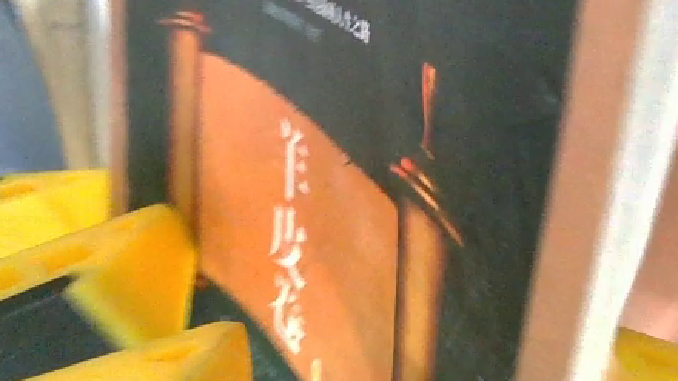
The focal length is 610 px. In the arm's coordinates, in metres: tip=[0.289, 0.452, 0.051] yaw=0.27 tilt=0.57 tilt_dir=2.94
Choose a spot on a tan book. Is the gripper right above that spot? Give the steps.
Tan book: at (313, 54)
Going straight down, the gripper lands at: (420, 350)
Offset right in the picture ~ -0.026 m
Offset up in the picture ~ 0.045 m
Picture right, in the arm's axes = (cos(yaw), sin(yaw)) = (cos(0.27), sin(0.27)) = (0.964, 0.267)
Picture up, in the arm's axes = (-sin(yaw), cos(yaw)) = (-0.267, 0.964)
Move = offset right * picture right + offset up * picture up = -0.026 * (0.964, 0.267) + 0.045 * (-0.267, 0.964) = (-0.037, 0.036) m
Target = tip + move = (0.289, 0.452) + (-0.037, 0.036) = (0.252, 0.488) m
Distance to move = sqrt((-0.037)**2 + 0.036**2) = 0.052 m
Lined up (within 0.02 m)? 0.052 >= 0.02, so no
